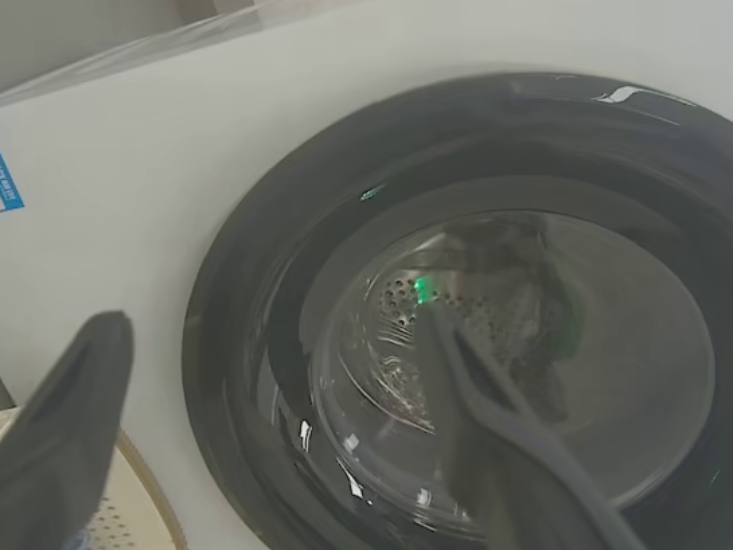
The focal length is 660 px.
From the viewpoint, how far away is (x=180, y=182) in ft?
1.53

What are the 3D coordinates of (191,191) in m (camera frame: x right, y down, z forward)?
(-0.127, -0.060, 0.469)

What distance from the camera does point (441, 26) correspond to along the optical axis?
0.41m

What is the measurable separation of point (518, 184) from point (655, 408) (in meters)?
0.22

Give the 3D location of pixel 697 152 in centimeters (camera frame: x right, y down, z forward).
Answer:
(19.2, -7.1, 40.3)

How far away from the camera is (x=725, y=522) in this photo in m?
0.53

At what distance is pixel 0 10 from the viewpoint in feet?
2.23

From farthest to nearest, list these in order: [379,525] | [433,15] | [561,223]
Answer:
1. [379,525]
2. [561,223]
3. [433,15]

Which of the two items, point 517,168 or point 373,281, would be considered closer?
point 517,168

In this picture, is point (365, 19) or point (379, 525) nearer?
point (365, 19)

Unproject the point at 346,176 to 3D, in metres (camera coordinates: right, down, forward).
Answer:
(-0.013, -0.063, 0.428)

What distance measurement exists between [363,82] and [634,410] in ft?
1.10

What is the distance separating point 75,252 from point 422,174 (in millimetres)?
276

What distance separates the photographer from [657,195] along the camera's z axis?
1.411ft

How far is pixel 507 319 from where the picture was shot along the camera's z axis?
538mm

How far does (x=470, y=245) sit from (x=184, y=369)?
0.24 metres

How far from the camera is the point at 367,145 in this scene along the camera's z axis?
41.7cm

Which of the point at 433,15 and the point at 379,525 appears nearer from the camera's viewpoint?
the point at 433,15

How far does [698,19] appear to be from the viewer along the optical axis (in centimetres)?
39.8

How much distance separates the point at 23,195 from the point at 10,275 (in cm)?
7.8

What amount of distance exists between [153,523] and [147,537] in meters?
0.02

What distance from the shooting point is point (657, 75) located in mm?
414

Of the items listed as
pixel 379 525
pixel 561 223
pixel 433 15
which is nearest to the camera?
pixel 433 15
